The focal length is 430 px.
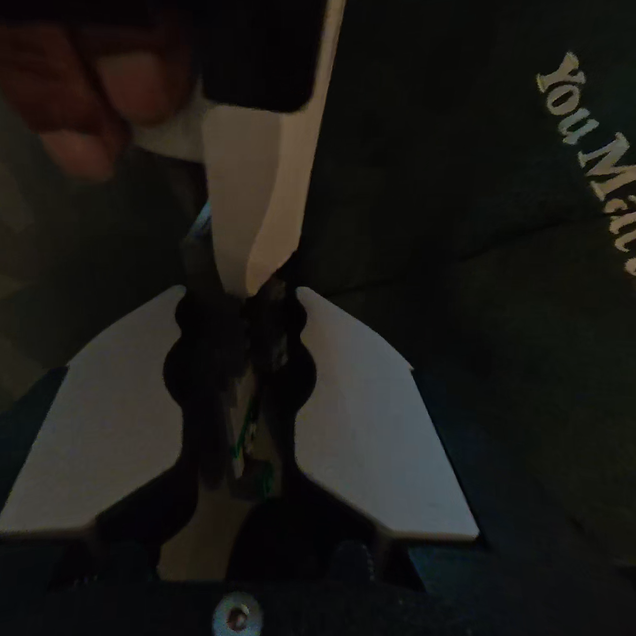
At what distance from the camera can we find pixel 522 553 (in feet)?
0.216

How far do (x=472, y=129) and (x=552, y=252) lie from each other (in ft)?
0.204

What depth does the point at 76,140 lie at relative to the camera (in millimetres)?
72

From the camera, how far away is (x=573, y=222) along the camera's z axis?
19.7cm

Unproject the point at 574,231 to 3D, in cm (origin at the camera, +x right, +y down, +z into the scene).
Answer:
(10.1, -3.5, 19.7)

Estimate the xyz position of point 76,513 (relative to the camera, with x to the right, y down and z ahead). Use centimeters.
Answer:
(-3.6, 2.9, 5.8)

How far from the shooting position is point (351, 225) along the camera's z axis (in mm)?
216

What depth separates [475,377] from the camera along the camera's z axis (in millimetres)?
210

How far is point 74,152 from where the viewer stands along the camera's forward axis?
7.3cm

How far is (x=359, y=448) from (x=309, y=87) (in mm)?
57

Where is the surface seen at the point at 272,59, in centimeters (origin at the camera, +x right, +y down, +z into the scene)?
(-0.6, -3.3, 5.6)

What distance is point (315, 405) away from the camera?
0.279 ft

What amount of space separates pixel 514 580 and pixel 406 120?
192 mm

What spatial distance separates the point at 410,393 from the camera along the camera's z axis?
0.302 feet

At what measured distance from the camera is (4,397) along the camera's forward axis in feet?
0.374
